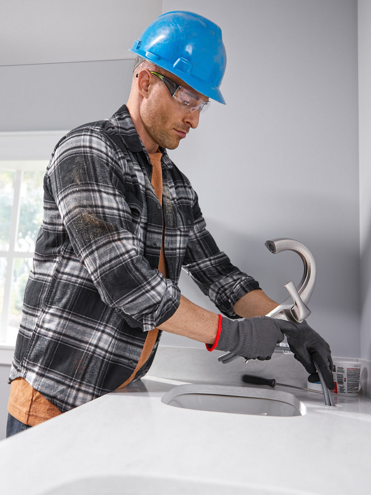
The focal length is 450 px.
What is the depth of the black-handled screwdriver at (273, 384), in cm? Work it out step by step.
Opposite edges: (241, 377), (320, 391)
Real size parallel to the image plane: about 22.0 cm
Apparent size = sqrt((320 - 241)^2 + (391 - 377)^2) = 80 px
Distance from the camera = focal length * real size / apparent size = 450 * 22.0 / 80 = 123.8 cm
